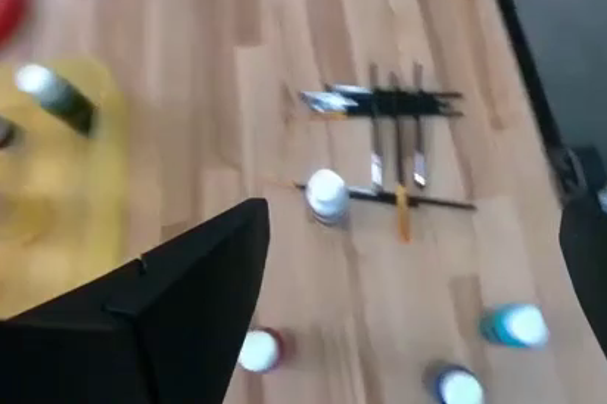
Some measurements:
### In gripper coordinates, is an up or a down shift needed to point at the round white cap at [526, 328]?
down

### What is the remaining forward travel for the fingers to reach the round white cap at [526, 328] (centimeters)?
19.3 cm

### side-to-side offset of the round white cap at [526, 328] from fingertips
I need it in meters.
right 0.103 m

